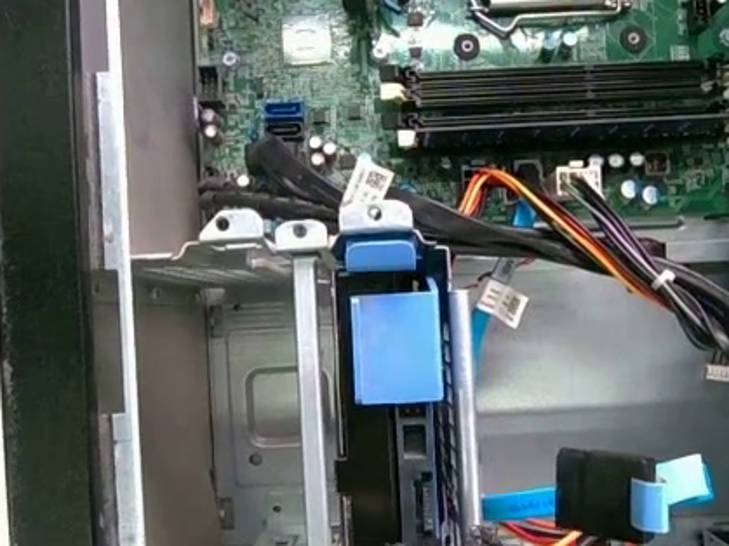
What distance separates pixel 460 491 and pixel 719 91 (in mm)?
224

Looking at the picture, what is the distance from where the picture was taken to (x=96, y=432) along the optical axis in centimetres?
15.0

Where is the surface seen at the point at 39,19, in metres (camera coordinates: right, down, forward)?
(-0.070, -0.054, 0.153)

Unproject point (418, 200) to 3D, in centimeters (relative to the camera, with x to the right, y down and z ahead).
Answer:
(1.9, -2.5, 23.7)

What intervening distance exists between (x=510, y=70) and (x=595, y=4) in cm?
5.0

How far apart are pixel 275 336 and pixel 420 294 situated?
0.547 feet

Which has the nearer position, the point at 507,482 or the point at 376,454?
the point at 376,454

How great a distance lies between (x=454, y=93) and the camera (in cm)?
30.2

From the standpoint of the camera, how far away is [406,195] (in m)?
0.238

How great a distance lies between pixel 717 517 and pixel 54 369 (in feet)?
0.986

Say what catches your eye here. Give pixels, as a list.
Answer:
- cables [674,301]

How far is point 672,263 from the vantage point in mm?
256

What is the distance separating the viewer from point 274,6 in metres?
0.315

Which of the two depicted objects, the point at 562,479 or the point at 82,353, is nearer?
the point at 562,479

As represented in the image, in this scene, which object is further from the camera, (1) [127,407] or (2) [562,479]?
(1) [127,407]

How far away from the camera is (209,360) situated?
31.9 centimetres

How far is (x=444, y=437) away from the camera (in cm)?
17.3

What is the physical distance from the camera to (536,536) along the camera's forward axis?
20.6cm
